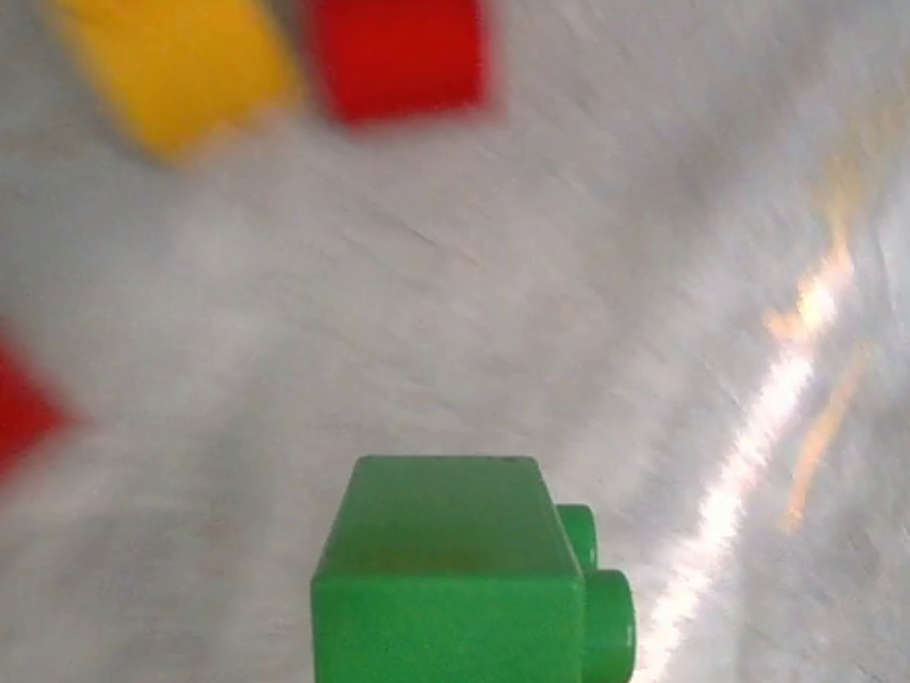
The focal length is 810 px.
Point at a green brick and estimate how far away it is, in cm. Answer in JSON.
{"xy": [467, 632], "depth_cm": 5.4}
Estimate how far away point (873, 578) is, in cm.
17.1
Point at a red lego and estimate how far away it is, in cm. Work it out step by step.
Location: (393, 9)
Edges: (309, 35), (482, 19)
Size in the image = √((482 - 309)² + (35 - 19)²) = 174 px
Physical size ≈ 3.1 cm
Depth = focal length · physical size / size in the image = 810 · 3.1 / 174 = 14.4 cm
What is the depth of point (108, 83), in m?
0.144
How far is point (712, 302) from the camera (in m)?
0.167
